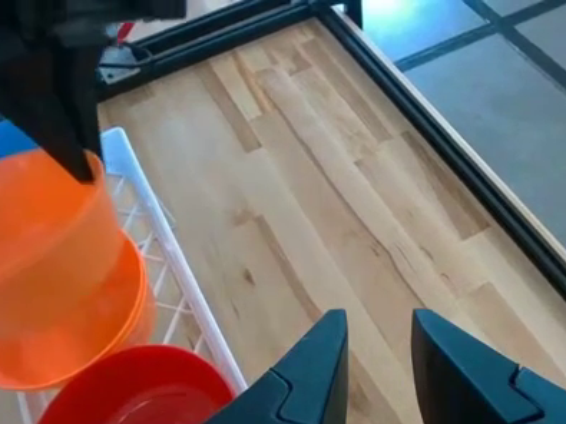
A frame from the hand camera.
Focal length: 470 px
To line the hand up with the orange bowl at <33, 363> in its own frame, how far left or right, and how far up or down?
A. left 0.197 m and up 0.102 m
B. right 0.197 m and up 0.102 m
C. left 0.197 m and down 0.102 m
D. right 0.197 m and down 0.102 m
C. left 0.197 m and down 0.102 m
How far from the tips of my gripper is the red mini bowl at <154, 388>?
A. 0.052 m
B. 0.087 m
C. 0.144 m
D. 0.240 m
D. 0.240 m
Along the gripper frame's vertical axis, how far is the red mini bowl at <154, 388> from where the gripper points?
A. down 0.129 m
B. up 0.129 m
A. down 0.129 m
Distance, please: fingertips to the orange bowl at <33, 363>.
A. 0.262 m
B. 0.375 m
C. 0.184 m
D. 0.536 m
A. 0.262 m
